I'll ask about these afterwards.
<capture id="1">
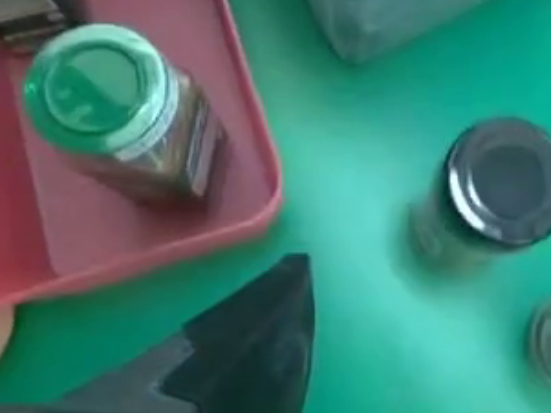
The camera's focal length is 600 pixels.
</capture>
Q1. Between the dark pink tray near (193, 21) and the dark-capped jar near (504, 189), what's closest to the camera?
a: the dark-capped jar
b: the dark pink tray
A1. a

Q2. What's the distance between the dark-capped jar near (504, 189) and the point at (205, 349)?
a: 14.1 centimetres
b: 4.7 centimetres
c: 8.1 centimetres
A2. a

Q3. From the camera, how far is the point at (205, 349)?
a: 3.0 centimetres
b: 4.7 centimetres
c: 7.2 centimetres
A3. c

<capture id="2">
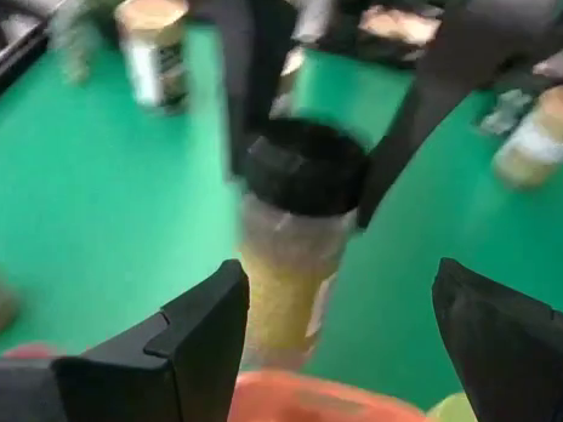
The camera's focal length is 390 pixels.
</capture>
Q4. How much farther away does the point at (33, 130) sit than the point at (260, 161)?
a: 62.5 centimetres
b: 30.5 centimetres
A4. b

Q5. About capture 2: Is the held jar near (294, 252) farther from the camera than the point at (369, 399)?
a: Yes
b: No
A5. b

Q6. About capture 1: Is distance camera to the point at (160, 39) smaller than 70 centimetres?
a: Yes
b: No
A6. a

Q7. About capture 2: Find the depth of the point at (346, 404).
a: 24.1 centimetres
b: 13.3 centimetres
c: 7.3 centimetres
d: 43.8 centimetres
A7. a

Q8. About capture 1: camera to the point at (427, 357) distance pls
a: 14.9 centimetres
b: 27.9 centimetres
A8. b

